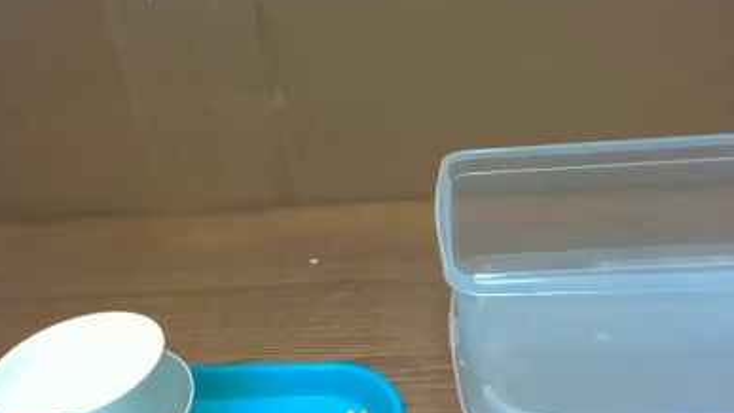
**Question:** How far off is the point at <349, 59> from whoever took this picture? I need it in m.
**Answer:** Around 0.586 m.

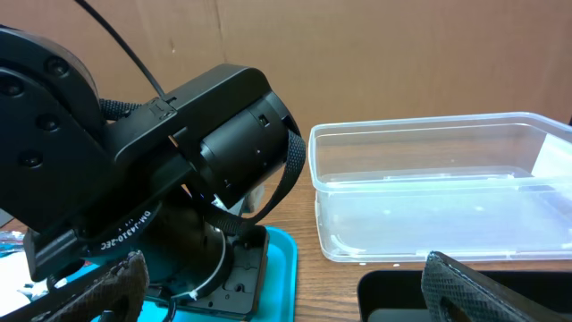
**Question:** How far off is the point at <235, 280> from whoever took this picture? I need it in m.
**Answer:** Around 0.214 m.

